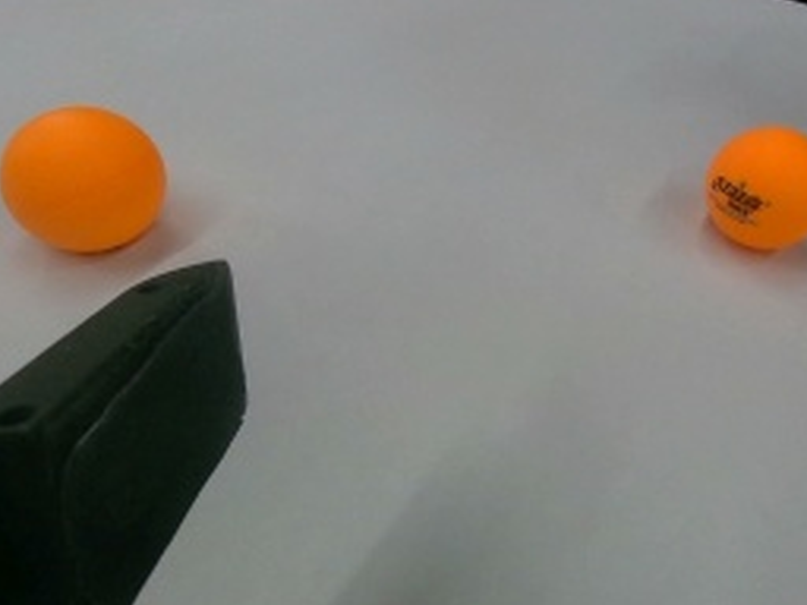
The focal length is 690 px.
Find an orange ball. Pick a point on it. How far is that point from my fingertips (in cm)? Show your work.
Where the fingertips would meet: at (550, 288), depth ≈ 11.4 cm
Orange ball: at (80, 162), depth ≈ 17.5 cm
Forward = object depth − fingertip depth = 17.5 − 11.4 = 6.1 cm
Right of the fingertips ≈ -11.5 cm
Down from the fingertips ≈ -2.8 cm
Straight-line distance = √(forward² + right² + down²) = √(6.1² + (-11.5)² + (-2.8)²) = 13.3 cm
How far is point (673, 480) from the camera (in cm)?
16.0
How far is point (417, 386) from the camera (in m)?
0.17
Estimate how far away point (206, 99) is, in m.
0.27
